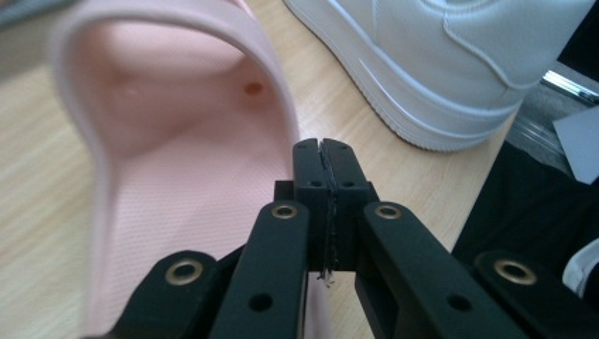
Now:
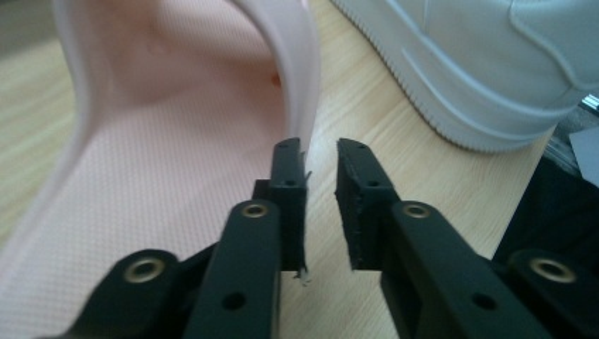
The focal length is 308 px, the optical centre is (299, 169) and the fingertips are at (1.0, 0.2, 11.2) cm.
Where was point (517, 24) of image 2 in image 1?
[451, 34]
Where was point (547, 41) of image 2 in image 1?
[478, 48]
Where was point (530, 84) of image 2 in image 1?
[471, 87]
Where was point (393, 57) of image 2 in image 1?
[353, 66]
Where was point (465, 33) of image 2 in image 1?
[409, 43]
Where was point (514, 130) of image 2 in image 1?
[466, 130]
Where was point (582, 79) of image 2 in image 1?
[515, 81]
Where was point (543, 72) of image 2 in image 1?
[480, 76]
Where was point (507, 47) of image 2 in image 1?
[446, 54]
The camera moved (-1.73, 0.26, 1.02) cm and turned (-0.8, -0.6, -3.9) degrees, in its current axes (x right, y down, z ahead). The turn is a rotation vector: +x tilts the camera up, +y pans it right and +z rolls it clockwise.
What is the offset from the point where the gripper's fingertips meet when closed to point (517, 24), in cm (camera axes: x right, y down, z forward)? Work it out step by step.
Same point in image 1: (451, 34)
Lens distortion: small
Corrected for the turn = (451, 34) rotated by (0.8, 0.6, 3.9) degrees = (465, 39)
Parallax in x = 465 - 517 = -52 px
Pixels from centre = 465 - 299 = 166 px
Depth = (focal length * move right - pixels from centre * move ahead) / parallax = (308 * (-1.73) - 166 * 1.02) / (-52) = (-532.84 - 169.32) / (-52) = -702.16 / (-52) = 13.5 cm
Right of the camera: about 9.7 cm
Down from the camera: about -6.4 cm
Offset = (right, down, depth) - fingertips = (9.7, -6.4, 13.5) - (1.0, 0.2, 11.2) = (8.7, -6.6, 2.3) cm
If I closed now, would that point be between the fingertips? no
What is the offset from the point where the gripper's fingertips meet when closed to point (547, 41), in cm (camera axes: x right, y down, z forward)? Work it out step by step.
Same point in image 1: (478, 48)
Lens distortion: small
Corrected for the turn = (478, 48) rotated by (0.8, 0.6, 3.9) degrees = (491, 55)
Parallax in x = 491 - 547 = -56 px
Pixels from centre = 491 - 299 = 192 px
Depth = (focal length * move right - pixels from centre * move ahead) / parallax = (308 * (-1.73) - 192 * 1.02) / (-56) = (-532.84 - 195.84) / (-56) = -728.68 / (-56) = 13.0 cm
Right of the camera: about 10.6 cm
Down from the camera: about -5.5 cm
Offset = (right, down, depth) - fingertips = (10.6, -5.5, 13.0) - (1.0, 0.2, 11.2) = (9.6, -5.7, 1.8) cm
If I closed now, would that point be between the fingertips? no
